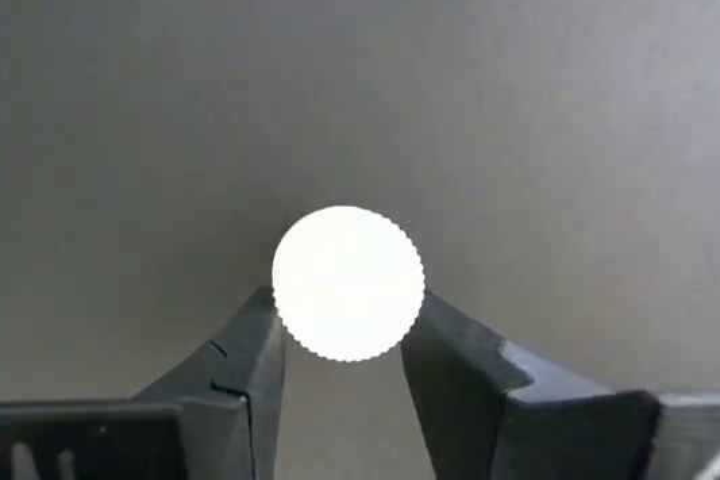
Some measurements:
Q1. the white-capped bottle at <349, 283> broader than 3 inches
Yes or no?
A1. no

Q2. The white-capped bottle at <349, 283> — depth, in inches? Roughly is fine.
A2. Close to 4 inches.

